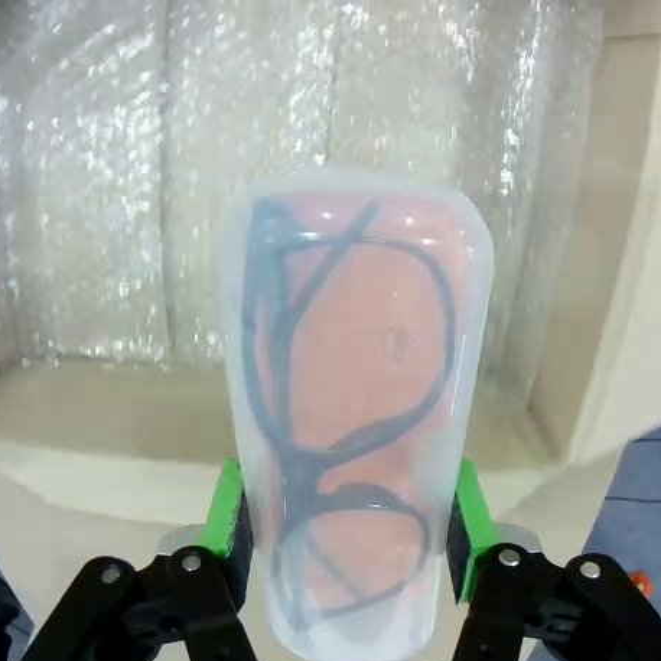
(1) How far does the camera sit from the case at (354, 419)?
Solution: 11.9 cm
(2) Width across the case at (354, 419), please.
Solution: 5.8 cm
